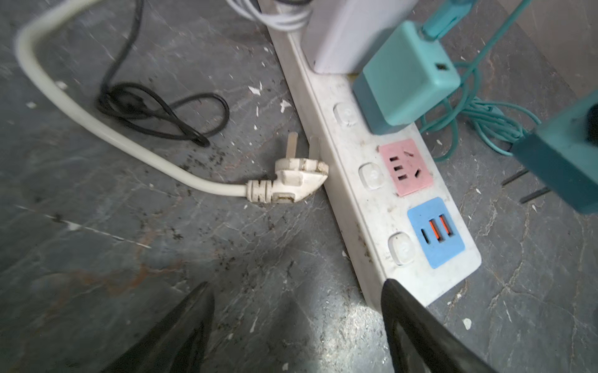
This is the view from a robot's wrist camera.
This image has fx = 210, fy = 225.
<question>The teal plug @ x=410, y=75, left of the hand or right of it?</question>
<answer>right</answer>
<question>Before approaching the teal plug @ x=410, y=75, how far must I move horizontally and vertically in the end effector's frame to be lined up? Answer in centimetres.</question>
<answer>right 5.8, then up 8.3</answer>
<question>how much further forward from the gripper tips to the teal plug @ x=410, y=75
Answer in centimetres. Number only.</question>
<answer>5.8</answer>
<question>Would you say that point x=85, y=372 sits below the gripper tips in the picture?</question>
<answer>yep</answer>
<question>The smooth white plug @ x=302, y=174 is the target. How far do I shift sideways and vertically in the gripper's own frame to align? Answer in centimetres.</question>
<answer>right 0.2, then up 3.5</answer>
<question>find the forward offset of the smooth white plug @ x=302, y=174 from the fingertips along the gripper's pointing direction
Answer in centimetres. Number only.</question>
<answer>4.7</answer>
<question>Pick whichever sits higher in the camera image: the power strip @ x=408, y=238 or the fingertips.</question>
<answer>the power strip @ x=408, y=238</answer>
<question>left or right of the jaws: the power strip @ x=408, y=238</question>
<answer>right</answer>
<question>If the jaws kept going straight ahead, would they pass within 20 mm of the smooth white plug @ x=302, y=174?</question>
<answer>nope</answer>
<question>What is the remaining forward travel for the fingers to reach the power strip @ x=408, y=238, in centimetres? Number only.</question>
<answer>3.1</answer>
